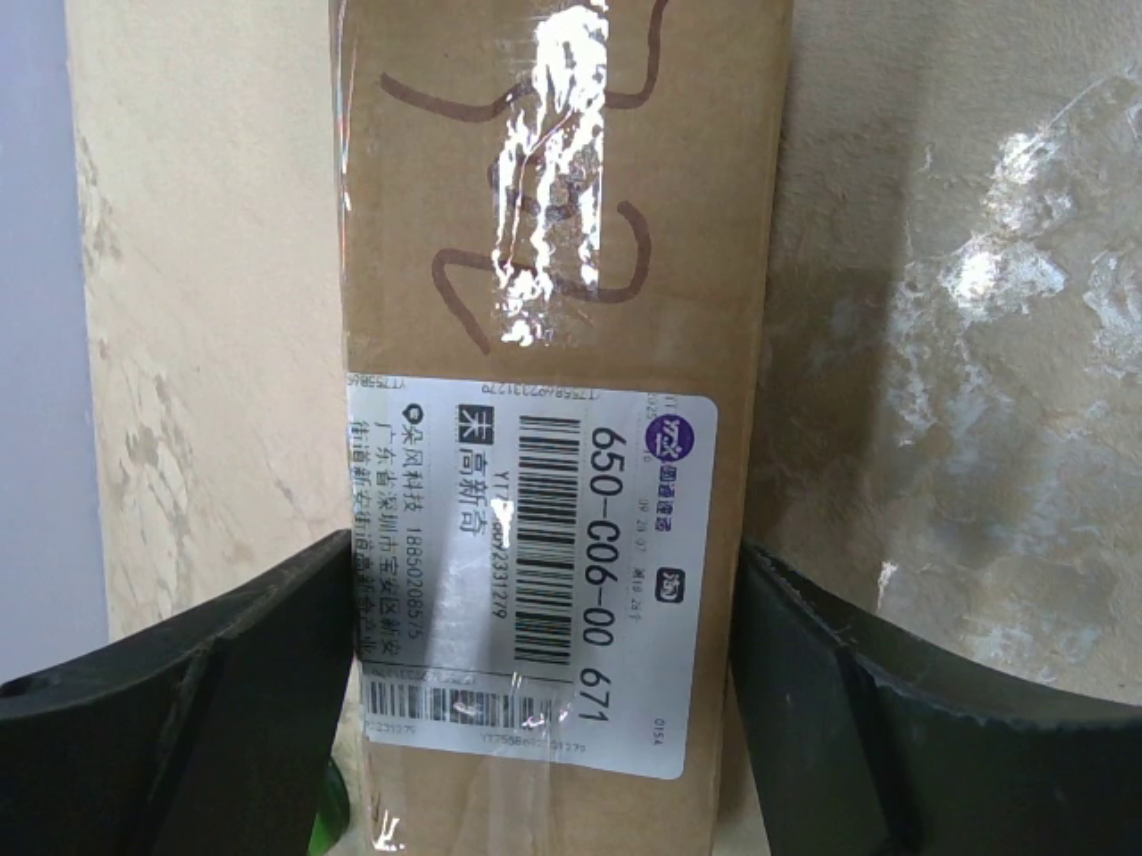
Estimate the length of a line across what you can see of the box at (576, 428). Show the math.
Physical span ~ 6.8 cm
Endpoints: (350, 428), (750, 428)
Span in pixels = 750 - 350 = 400 px
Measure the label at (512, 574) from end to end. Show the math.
Physical span ~ 6.2 cm
Endpoints: (355, 562), (700, 589)
Span in pixels = sqrt((700 - 355)**2 + (589 - 562)**2) = 346 px
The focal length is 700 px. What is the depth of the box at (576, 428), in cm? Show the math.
Depth = focal length * physical span / span in pixels = 700 * 6.8 / 400 = 11.9 cm
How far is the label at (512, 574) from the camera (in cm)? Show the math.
Depth = focal length * physical span / span in pixels = 700 * 6.2 / 346 = 12.5 cm
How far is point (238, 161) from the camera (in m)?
0.303
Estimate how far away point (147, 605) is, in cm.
46.3
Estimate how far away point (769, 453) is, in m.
0.178
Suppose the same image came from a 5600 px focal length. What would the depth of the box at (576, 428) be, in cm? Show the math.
Depth = focal length * physical span / span in pixels = 5600 * 6.8 / 400 = 95.2 cm
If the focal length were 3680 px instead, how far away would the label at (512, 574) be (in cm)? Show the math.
Depth = focal length * physical span / span in pixels = 3680 * 6.2 / 346 = 65.9 cm
